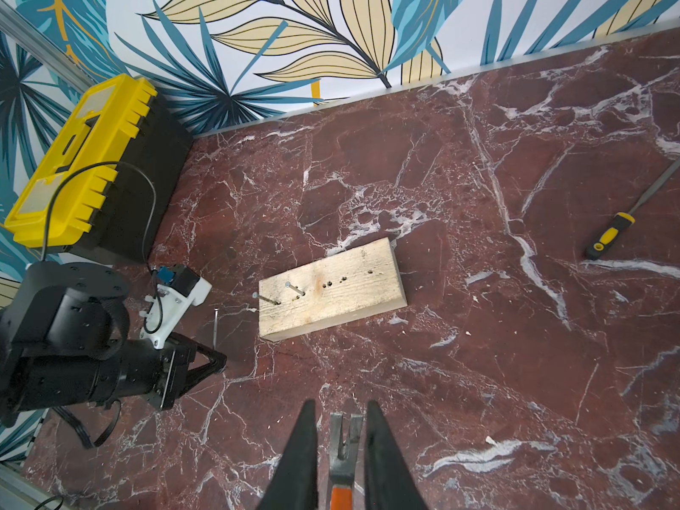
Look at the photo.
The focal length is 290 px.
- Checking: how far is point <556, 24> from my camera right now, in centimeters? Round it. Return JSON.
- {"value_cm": 44}
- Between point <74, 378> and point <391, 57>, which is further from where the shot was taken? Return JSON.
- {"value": "point <391, 57>"}
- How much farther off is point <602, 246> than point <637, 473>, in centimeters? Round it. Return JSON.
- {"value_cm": 6}
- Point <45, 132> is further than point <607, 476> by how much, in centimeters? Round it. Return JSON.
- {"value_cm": 35}
